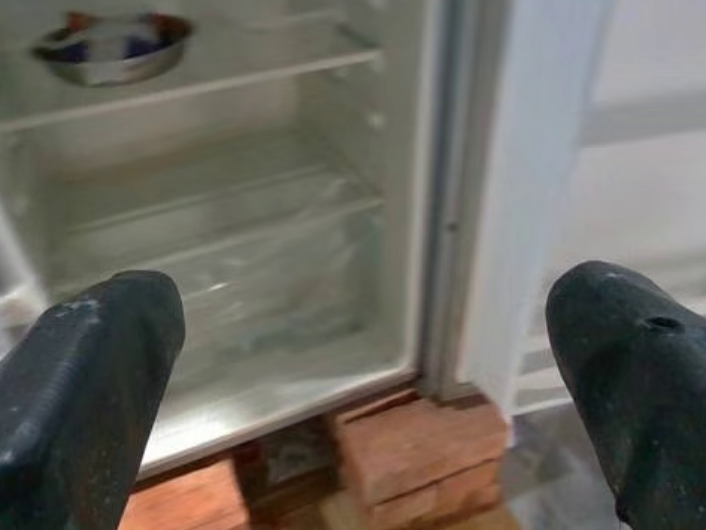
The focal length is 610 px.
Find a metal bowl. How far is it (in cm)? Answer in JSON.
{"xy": [114, 44], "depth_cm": 59.1}
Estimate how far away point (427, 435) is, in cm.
81.1
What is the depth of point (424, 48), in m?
0.55
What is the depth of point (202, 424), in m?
0.77
